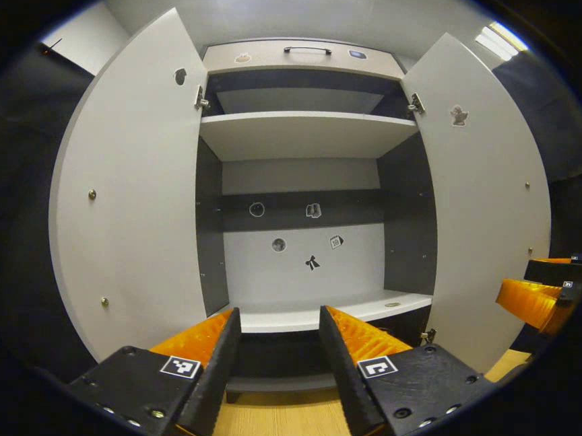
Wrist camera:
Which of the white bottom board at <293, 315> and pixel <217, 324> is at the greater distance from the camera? the white bottom board at <293, 315>
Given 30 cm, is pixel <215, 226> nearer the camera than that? no
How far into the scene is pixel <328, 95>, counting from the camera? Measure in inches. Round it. 19 in
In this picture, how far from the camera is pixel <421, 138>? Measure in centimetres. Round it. 39 cm
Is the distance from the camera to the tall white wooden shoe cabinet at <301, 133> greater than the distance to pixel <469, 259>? yes
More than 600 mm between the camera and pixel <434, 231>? no
